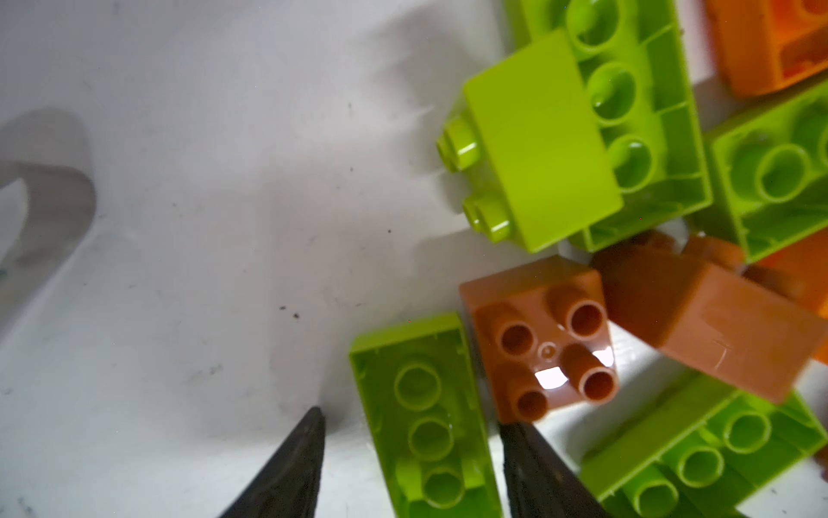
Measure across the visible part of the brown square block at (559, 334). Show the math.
Actual size ~ 3.0 cm
Edges: (482, 358), (607, 320)
Size in the image = sqrt((607 - 482)**2 + (358 - 320)**2) = 131 px
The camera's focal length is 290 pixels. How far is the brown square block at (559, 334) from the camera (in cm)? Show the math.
Depth = focal length * actual size / size in the image = 290 * 3.0 / 131 = 6.6 cm
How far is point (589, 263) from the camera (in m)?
0.089
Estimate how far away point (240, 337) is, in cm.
9.1
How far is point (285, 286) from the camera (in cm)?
8.8
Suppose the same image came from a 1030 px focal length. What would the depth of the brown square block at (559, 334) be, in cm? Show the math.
Depth = focal length * actual size / size in the image = 1030 * 3.0 / 131 = 23.6 cm
